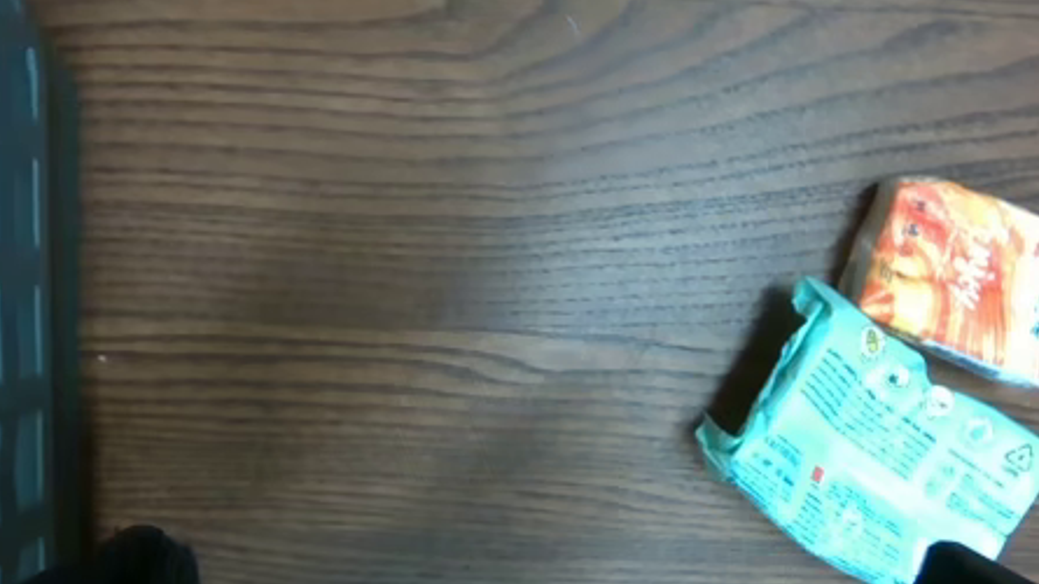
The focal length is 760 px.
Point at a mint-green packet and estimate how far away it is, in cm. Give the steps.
Position in the image: (879, 463)
Edges: (815, 552), (933, 384)
Span in the image = √((933 − 815)² + (552 − 384)²) = 205 px
Real span ≈ 6.8 cm
Depth = focal length × real span ÷ span in the image = 760 × 6.8 ÷ 205 = 25.2 cm
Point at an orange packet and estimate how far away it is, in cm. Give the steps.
Position in the image: (972, 272)
Edges: (941, 357), (1005, 201)
Span in the image = √((1005 − 941)² + (357 − 201)²) = 169 px
Real span ≈ 5.6 cm
Depth = focal length × real span ÷ span in the image = 760 × 5.6 ÷ 169 = 25.2 cm
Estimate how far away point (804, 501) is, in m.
0.245
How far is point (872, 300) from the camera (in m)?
0.248
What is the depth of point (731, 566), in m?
0.271
